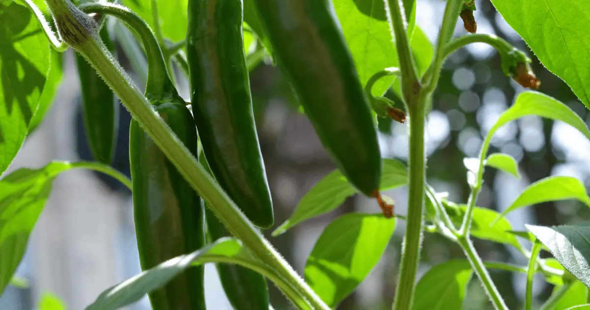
The scene depth at the broad green leaf located at (338, 194) is 52.1 centimeters.
